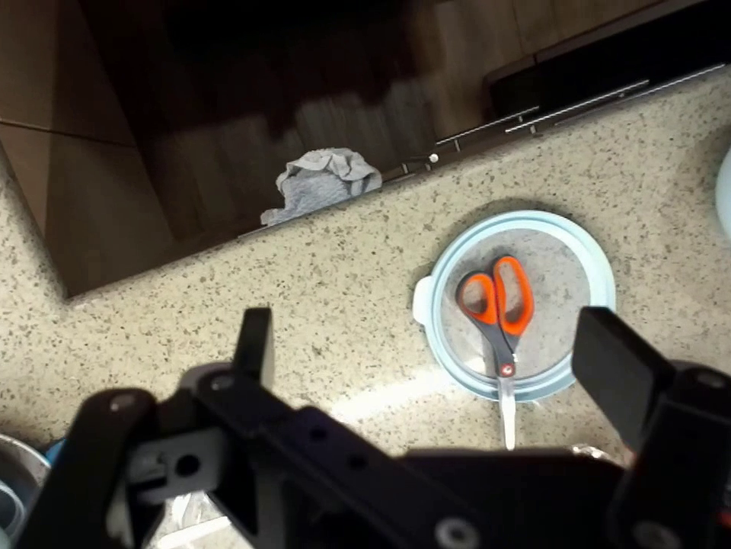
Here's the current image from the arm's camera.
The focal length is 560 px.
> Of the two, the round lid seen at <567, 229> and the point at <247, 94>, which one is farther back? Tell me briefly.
The point at <247, 94> is the farther one.
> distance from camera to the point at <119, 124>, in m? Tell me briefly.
Depth: 1.090 metres.
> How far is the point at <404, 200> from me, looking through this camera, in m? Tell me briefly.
Approximately 0.521 metres.
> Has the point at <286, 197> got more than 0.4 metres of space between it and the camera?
yep
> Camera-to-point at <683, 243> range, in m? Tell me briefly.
0.579 metres.
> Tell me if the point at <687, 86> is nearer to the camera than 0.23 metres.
nope
